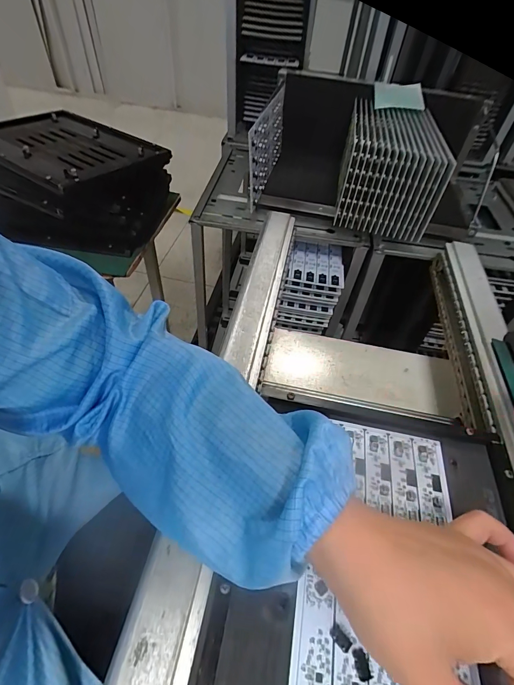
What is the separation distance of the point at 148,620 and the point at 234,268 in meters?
1.366

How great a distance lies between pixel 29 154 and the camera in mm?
601

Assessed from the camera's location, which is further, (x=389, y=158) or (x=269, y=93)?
(x=269, y=93)

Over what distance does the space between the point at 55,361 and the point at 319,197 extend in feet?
2.091

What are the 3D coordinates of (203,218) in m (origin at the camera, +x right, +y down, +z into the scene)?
(-0.095, -0.220, 0.612)

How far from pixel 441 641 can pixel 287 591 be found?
0.106m

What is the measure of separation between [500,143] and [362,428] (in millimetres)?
879

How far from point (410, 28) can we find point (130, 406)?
1208 millimetres

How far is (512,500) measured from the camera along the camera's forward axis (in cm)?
28.7

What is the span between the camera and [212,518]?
221 millimetres

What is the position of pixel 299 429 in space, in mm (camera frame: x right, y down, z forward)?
(30, 62, 244)

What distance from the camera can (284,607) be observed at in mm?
235

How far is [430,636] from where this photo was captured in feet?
0.544

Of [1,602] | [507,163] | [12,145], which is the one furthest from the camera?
[507,163]

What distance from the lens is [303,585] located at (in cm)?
24.4

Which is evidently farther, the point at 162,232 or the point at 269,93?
the point at 162,232

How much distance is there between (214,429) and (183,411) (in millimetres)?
25

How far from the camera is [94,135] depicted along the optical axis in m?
0.673

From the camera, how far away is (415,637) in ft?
0.548

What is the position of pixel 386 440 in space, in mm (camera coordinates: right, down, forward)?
(121, 92, 321)

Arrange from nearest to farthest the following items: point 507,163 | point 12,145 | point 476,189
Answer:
point 12,145 < point 476,189 < point 507,163

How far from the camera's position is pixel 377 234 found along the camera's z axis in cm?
57.2

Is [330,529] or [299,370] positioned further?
[299,370]
